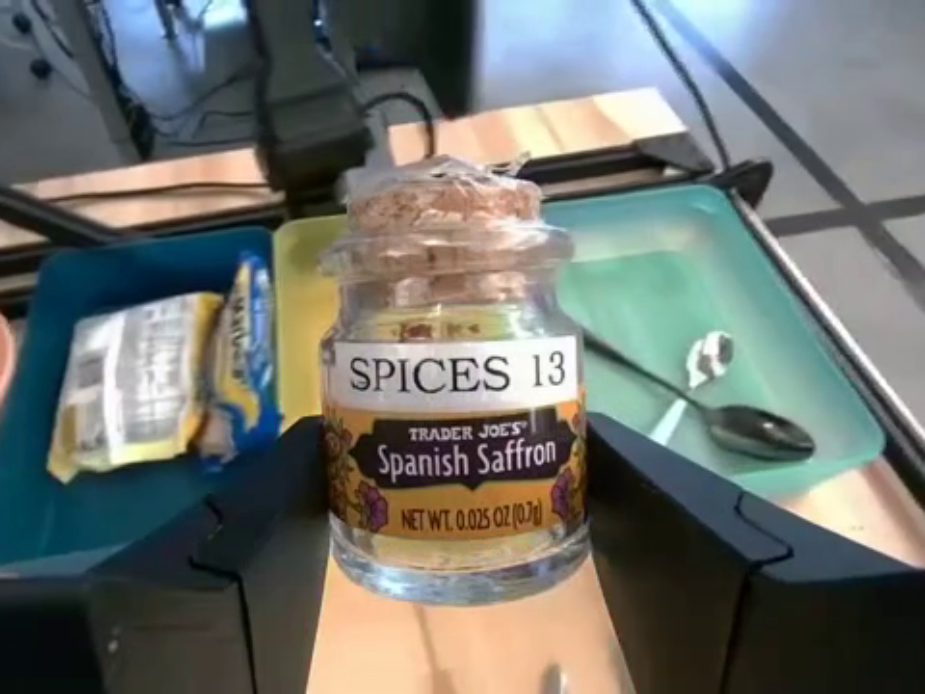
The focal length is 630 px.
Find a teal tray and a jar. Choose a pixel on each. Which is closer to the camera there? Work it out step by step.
Teal tray: pixel (671, 278), depth ≈ 54.6 cm
Jar: pixel (453, 392), depth ≈ 8.2 cm
Depths: 8.2 < 54.6
Closer to the camera: jar
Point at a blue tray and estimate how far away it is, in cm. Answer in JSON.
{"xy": [51, 527], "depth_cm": 42.8}
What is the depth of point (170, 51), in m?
2.140
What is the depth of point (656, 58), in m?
2.313
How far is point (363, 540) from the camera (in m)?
0.088
